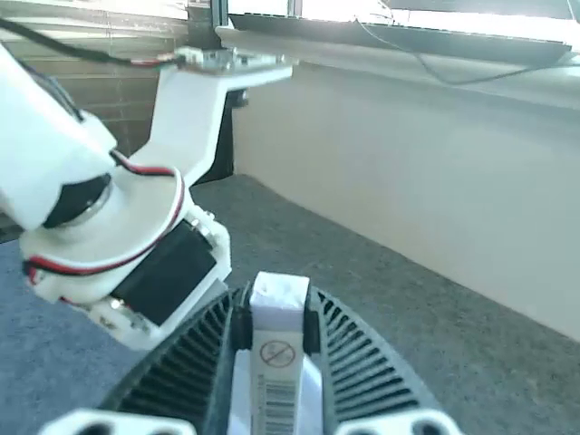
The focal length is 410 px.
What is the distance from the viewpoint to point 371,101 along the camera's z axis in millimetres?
512

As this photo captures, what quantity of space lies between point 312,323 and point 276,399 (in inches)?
1.42

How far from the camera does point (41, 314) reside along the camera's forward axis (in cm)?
42.9

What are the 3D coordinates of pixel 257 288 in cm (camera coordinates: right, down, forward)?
(-1.3, 2.1, 12.1)

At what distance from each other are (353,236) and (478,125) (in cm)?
23.4

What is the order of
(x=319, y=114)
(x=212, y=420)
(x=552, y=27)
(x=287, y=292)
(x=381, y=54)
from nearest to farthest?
(x=212, y=420), (x=287, y=292), (x=552, y=27), (x=381, y=54), (x=319, y=114)

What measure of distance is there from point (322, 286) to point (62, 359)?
10.87 inches

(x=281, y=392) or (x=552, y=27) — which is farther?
(x=552, y=27)

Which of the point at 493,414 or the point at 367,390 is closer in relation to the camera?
the point at 367,390

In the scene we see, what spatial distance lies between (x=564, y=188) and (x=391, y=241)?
226 millimetres

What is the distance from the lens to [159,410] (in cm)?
7.8

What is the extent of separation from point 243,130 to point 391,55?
0.35 m

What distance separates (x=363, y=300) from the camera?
47.5 centimetres

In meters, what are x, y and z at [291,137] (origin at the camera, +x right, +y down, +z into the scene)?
(-0.015, -0.127, 0.643)

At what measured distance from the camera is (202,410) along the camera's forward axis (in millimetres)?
80

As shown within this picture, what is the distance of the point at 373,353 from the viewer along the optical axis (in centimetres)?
9.5

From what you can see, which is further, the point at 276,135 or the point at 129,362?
the point at 276,135

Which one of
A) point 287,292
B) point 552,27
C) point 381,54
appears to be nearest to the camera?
point 287,292

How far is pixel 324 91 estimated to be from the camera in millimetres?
557

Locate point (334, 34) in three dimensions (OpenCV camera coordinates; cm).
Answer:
(3.9, -20.9, 46.8)

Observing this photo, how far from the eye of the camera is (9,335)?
401 millimetres

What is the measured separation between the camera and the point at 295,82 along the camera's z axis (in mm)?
586

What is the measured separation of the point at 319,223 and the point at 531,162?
30.2cm
